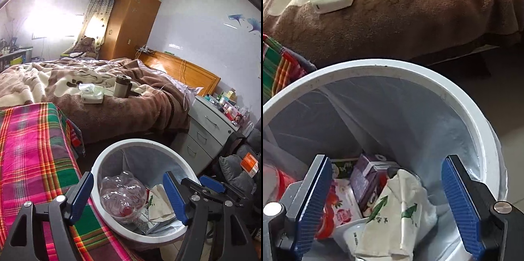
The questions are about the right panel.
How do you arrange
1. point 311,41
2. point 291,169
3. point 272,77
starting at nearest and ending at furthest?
point 291,169, point 272,77, point 311,41

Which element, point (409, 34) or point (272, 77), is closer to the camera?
point (272, 77)

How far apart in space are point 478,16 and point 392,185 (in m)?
0.485

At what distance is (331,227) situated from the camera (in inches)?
9.57

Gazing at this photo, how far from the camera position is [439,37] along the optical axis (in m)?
0.540

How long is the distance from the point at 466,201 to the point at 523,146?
731 mm

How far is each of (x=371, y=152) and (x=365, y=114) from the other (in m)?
0.066

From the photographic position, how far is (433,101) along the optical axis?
23.2 cm

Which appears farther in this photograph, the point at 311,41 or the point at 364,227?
the point at 311,41

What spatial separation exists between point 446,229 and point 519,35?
23.82 inches

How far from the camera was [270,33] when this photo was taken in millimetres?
495

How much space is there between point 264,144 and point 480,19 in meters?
0.546

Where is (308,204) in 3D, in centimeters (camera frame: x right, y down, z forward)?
(-3.1, 2.8, 8.4)

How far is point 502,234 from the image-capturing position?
0.067 m

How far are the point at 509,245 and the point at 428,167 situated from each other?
0.687ft

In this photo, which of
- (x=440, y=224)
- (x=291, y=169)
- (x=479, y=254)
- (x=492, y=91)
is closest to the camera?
(x=479, y=254)

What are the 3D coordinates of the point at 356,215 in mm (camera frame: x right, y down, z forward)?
(-43, 102, 276)

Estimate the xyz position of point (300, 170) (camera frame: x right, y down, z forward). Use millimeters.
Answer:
(-115, 53, 289)

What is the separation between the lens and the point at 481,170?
169 mm

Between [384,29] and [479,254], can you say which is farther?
[384,29]

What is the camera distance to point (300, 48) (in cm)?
48.8

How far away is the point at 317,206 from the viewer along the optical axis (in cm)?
9.3

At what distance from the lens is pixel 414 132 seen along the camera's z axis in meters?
0.275
